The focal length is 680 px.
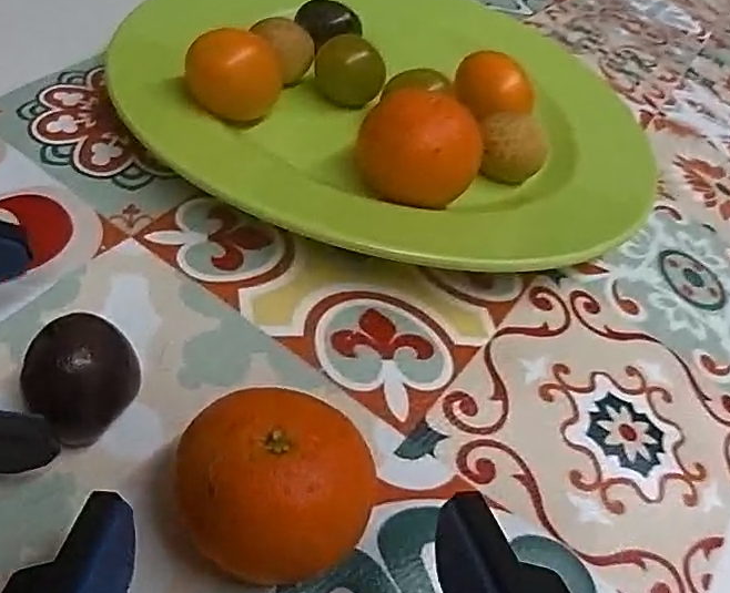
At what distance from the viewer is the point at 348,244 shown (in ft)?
0.598

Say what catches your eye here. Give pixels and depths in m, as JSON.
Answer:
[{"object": "plum", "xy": [82, 379], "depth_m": 0.135}, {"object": "orange", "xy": [276, 484], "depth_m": 0.117}]

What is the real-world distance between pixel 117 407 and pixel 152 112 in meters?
0.107

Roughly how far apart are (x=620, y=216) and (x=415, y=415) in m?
0.107

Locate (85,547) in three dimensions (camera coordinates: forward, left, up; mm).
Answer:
(94, 42, -39)

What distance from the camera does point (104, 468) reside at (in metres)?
0.143

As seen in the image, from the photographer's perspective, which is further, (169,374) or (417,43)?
(417,43)

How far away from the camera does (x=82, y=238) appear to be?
0.620 feet

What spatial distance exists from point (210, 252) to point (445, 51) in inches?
6.75

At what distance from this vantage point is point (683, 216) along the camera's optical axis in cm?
27.5

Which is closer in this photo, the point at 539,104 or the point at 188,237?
the point at 188,237

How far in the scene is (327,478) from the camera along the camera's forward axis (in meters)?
0.122

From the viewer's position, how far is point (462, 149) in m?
0.205

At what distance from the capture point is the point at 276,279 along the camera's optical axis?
0.636ft

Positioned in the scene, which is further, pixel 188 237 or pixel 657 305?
pixel 657 305

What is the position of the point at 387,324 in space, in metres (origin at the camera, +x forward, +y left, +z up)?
(0.191, -0.006, -0.008)

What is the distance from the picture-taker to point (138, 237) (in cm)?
19.5
